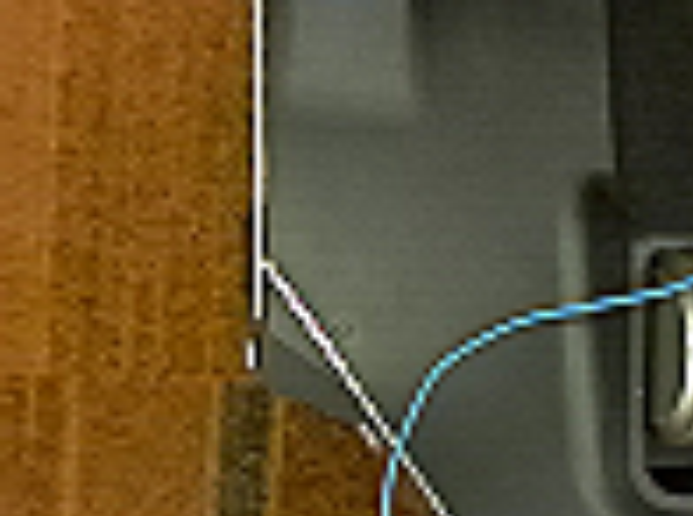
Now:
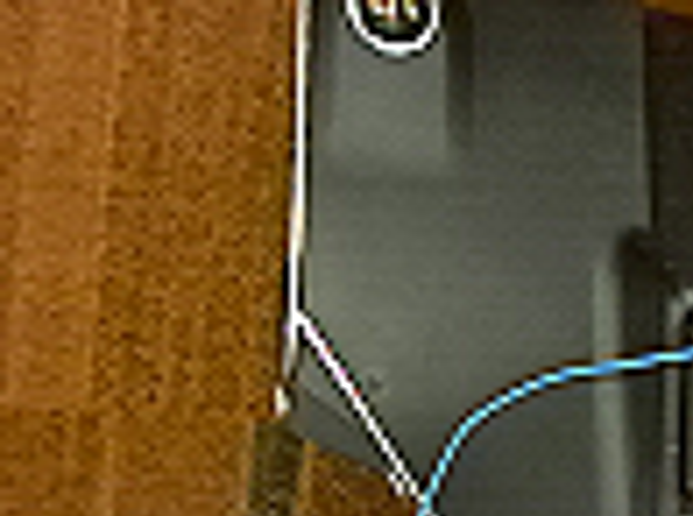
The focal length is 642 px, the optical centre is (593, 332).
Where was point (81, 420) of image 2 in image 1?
[41, 385]
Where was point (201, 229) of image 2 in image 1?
[157, 188]
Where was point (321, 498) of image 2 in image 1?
[293, 462]
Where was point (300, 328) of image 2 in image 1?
[265, 273]
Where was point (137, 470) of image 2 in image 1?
[103, 435]
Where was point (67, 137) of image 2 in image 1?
[10, 95]
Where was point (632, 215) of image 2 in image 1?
[597, 161]
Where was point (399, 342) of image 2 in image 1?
[367, 289]
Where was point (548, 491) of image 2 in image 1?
[519, 432]
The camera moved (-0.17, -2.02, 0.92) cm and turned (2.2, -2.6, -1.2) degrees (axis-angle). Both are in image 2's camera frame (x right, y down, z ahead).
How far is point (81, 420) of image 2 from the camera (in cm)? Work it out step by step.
Match in image 1: (41, 385)
Lens distortion: small
With the camera's turn undone = (41, 385) rotated by (-2.2, 2.6, 1.2) degrees = (87, 397)
Shift in y = 397 - 420 = -23 px
Pixels from centre = 397 - 332 = 65 px
Depth = (focal length * move down - pixels from centre * move ahead) / shift = (642 * (-2.02) - 65 * 0.92) / (-23) = (-1296.84 - 59.8) / (-23) = -1356.64 / (-23) = 59.0 cm
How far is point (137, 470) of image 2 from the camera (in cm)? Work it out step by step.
Match in image 1: (103, 435)
Lens distortion: small
With the camera's turn undone = (103, 435) rotated by (-2.2, 2.6, 1.2) degrees = (142, 447)
Shift in y = 447 - 470 = -23 px
Pixels from centre = 447 - 332 = 115 px
Depth = (focal length * move down - pixels from centre * move ahead) / shift = (642 * (-2.02) - 115 * 0.92) / (-23) = (-1296.84 - 105.8) / (-23) = -1402.64 / (-23) = 61.0 cm
